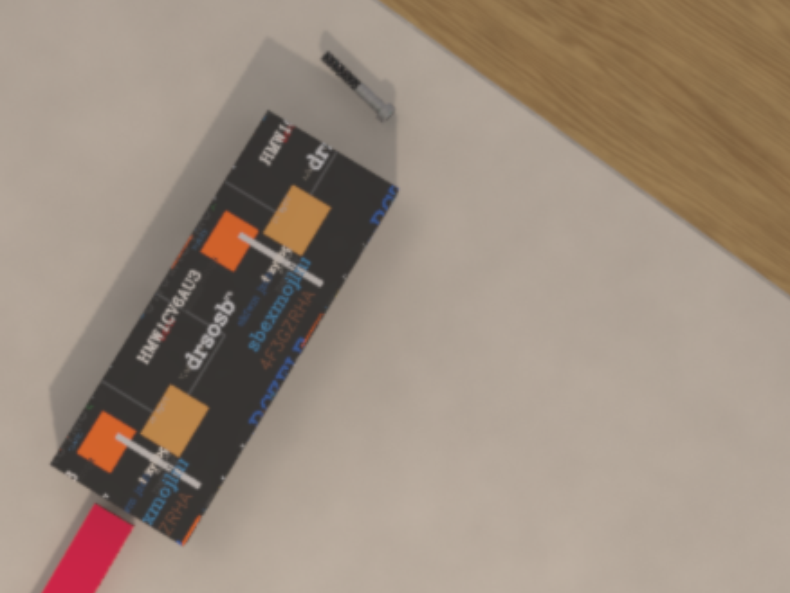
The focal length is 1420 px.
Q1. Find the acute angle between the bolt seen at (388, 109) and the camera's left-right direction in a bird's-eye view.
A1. about 43 degrees

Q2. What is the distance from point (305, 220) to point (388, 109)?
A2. about 2.1 inches

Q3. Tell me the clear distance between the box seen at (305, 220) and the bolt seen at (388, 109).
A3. about 0.8 inches

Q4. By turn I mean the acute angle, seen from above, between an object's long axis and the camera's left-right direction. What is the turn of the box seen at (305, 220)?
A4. about 59 degrees

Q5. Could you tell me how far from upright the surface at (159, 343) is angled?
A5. about 90 degrees

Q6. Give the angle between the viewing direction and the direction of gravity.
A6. about 6 degrees

